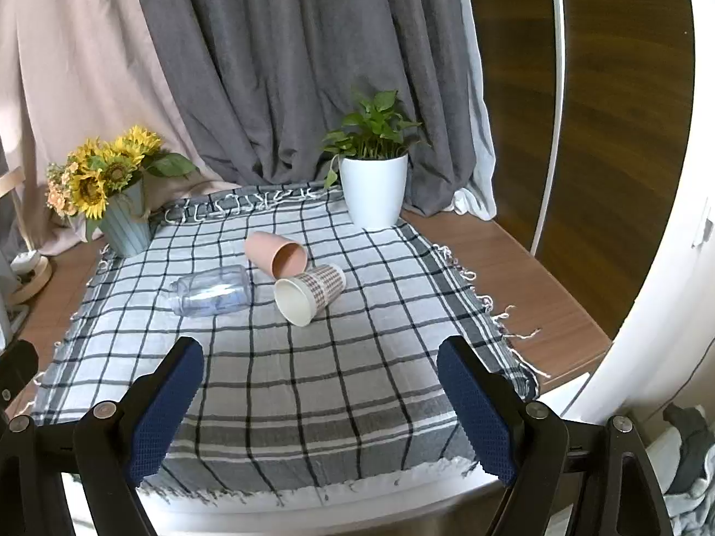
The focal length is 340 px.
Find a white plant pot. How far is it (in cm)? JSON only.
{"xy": [374, 185], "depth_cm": 62.9}
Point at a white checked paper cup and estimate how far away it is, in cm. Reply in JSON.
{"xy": [301, 296], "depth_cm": 45.0}
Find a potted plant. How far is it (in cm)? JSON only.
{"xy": [371, 153], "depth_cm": 62.2}
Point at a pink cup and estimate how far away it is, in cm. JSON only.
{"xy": [280, 256], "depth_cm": 57.1}
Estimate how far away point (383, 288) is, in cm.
53.1
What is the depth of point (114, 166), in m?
0.548
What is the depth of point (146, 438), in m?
0.066
